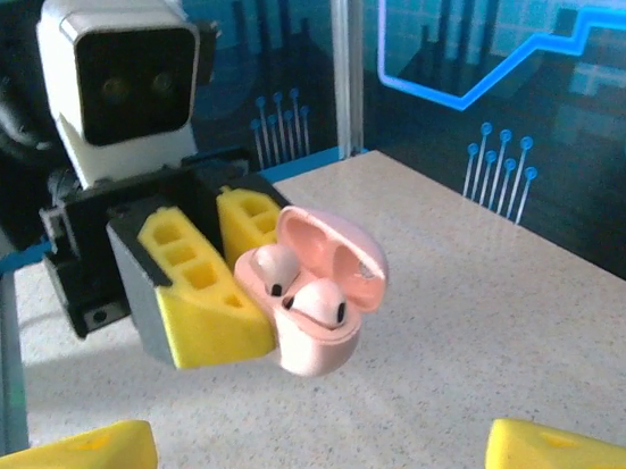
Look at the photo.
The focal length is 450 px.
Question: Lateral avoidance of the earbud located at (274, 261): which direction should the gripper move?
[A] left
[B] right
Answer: [B] right

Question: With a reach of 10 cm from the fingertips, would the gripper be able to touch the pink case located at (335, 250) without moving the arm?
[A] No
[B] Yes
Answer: [B] Yes

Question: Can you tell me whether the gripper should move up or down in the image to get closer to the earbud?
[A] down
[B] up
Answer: [B] up

